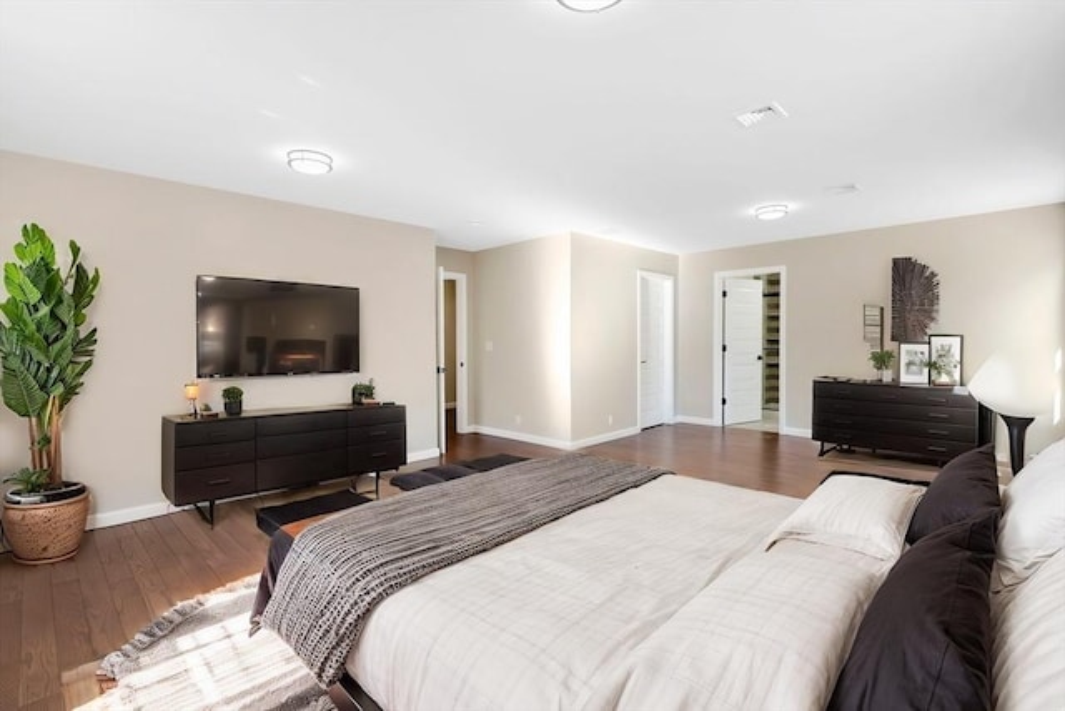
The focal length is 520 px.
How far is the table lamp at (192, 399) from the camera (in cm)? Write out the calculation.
Edge pixels: (193, 381), (193, 417)
True size ≈ 25.0 cm
Size in pixels = 417 − 381 = 36 px
Depth = focal length × true size / size in pixels = 520 × 25.0 / 36 = 361.1 cm
